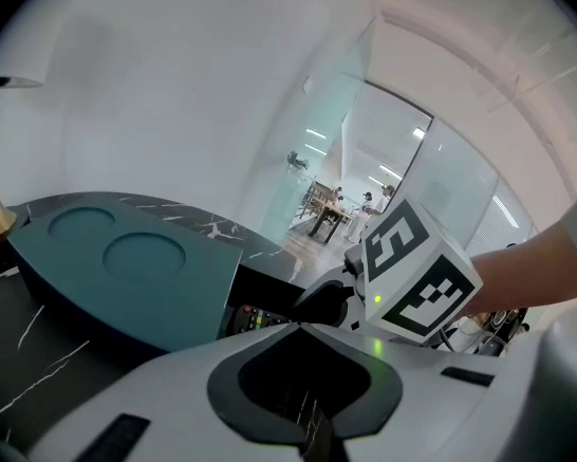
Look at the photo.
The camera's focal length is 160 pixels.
spatial distance the spot at pixel (242, 104) to the spot at pixel (413, 118) (m)	1.873
the spot at pixel (413, 118) to the spot at pixel (234, 117) depth separation (m)	0.743
line length the spot at pixel (210, 319) to the spot at pixel (234, 117) (m)	0.677
the spot at pixel (155, 279) z-depth (m)	0.109
